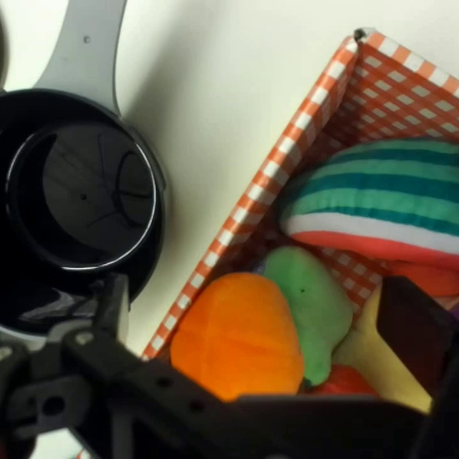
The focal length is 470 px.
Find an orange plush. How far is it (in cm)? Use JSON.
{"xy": [233, 346], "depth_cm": 16.9}
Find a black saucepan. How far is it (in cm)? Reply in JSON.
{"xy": [44, 183], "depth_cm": 28.6}
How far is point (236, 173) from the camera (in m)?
0.28
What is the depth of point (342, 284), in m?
0.27
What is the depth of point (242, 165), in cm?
27.9
